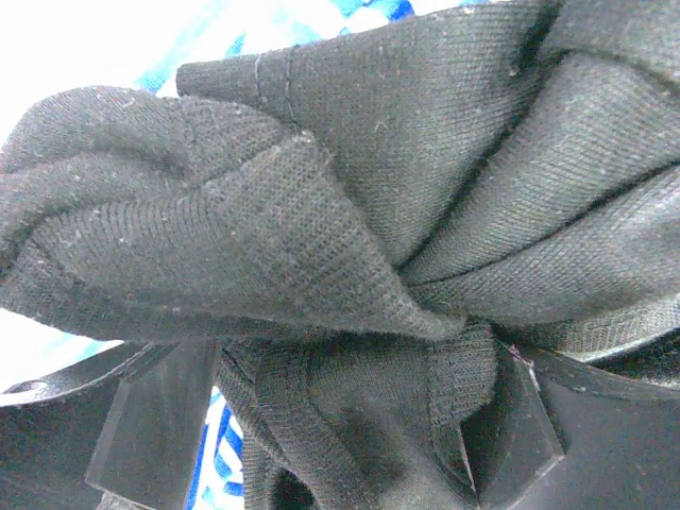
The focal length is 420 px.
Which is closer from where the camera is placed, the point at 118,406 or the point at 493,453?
the point at 118,406

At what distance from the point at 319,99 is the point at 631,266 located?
0.07 metres

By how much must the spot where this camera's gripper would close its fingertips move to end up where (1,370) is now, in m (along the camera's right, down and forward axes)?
(-0.249, 0.066, 0.157)

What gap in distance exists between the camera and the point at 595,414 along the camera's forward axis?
60 mm

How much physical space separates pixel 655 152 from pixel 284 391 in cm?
9.5

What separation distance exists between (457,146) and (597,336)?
54 mm

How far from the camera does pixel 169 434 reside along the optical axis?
9.7cm

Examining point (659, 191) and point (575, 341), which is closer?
point (659, 191)

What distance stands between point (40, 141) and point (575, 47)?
101 millimetres

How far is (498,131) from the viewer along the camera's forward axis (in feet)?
0.27

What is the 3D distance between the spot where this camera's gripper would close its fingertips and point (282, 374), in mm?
43

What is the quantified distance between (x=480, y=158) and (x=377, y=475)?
81mm

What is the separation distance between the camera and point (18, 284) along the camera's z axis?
3.13 inches

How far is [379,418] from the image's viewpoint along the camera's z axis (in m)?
0.10

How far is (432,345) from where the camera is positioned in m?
0.10

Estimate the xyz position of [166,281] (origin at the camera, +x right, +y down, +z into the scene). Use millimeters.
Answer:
(-34, 5, 80)

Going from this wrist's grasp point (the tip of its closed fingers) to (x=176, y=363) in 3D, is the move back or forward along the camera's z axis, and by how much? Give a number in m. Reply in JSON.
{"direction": "back", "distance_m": 0.049}

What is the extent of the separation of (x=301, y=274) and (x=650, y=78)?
68mm

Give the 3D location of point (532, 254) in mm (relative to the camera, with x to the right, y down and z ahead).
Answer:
(38, -1, 83)

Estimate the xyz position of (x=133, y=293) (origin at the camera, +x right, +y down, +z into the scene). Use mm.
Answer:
(-41, 7, 82)

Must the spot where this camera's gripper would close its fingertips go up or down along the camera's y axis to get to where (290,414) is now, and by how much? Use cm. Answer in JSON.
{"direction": "down", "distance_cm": 2.2}

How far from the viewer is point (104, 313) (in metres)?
0.09

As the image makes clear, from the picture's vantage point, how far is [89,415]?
0.07 metres

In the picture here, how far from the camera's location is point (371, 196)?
3.40 inches
